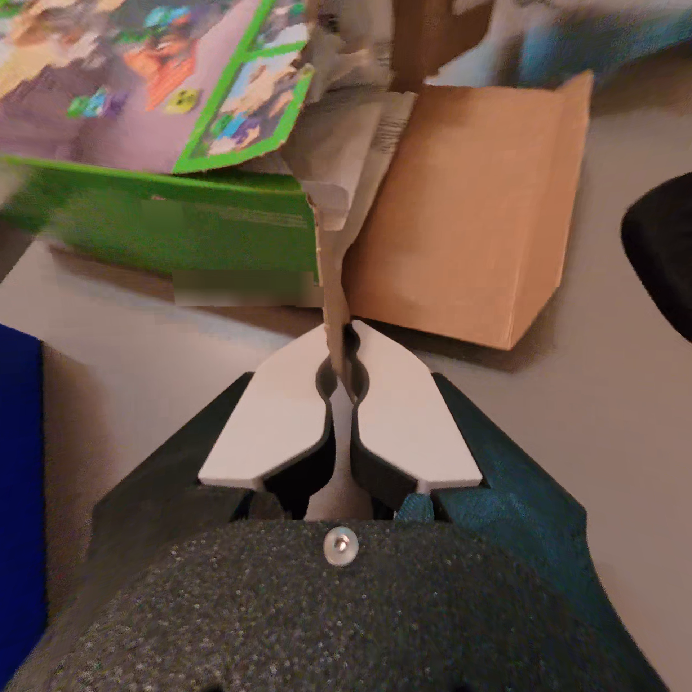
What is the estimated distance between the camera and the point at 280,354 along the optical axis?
10.3 cm

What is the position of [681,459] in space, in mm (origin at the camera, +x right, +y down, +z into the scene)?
(180, 61, 155)

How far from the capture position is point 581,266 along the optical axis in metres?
0.192

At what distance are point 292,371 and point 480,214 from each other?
15.8 centimetres

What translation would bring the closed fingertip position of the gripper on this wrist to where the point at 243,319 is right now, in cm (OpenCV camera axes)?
(-7.0, -0.9, 5.9)

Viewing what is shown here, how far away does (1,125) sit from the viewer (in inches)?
5.19

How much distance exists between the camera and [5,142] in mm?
129

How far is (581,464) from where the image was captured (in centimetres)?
15.9

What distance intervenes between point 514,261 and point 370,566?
172mm

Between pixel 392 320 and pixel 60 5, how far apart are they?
248mm

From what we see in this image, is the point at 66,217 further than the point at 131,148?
Yes

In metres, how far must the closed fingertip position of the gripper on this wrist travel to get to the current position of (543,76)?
0.272

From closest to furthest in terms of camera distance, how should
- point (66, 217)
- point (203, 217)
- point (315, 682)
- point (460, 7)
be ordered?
point (315, 682) → point (203, 217) → point (66, 217) → point (460, 7)

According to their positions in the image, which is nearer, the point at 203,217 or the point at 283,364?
the point at 283,364

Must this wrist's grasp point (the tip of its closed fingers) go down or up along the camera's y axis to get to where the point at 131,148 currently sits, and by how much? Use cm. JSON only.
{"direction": "up", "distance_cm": 7.0}

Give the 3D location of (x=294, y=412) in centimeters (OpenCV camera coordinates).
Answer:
(-1.4, 1.8, 8.0)

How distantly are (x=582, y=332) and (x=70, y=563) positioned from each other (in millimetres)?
333

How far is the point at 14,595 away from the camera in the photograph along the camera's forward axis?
0.148 metres

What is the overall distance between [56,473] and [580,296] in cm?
35.0

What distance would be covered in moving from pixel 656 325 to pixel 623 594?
148 millimetres

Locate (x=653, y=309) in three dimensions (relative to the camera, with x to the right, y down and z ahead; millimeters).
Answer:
(190, -23, 179)

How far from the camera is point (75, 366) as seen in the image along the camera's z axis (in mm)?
203

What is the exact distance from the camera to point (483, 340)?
157 mm

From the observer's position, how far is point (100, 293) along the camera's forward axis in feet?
0.716

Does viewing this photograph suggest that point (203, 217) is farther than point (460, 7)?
No

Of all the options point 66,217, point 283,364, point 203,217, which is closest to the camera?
point 283,364

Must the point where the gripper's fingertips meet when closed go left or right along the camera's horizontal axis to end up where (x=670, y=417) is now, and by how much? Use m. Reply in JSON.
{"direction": "right", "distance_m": 0.182}
